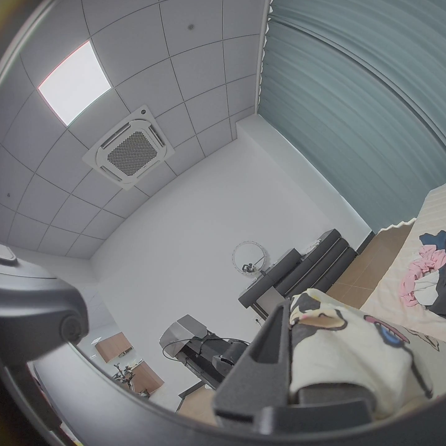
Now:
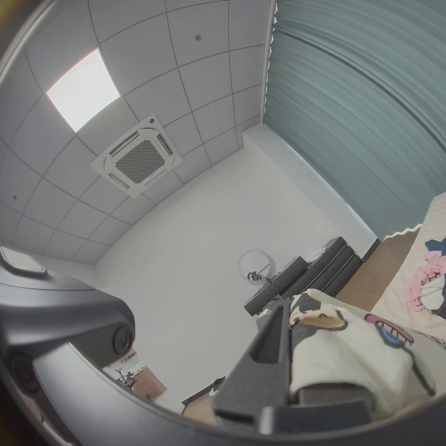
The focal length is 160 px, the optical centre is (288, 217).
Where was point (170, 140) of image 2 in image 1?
[162, 132]
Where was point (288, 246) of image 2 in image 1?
[283, 239]
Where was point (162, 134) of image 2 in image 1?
[153, 125]
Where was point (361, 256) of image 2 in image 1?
[355, 248]
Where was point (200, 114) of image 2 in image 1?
[192, 104]
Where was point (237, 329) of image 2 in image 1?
[232, 319]
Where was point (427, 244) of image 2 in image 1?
[421, 237]
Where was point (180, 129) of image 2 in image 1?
[173, 119]
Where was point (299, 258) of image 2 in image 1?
[293, 250]
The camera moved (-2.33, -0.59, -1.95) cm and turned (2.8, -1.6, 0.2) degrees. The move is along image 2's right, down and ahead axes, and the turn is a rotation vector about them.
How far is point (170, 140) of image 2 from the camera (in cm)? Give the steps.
Match in image 1: (162, 132)
Lens distortion: too large to triangulate
Estimated depth ~ 167.5 cm
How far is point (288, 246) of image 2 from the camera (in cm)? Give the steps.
Match in image 1: (283, 239)
Lens distortion: small
Corrected for the turn = (283, 239) rotated by (-2.8, 1.6, -0.2) degrees = (288, 247)
Shift in y = 247 - 246 = 1 px, too small to triangulate
Estimated depth ~ 244.6 cm
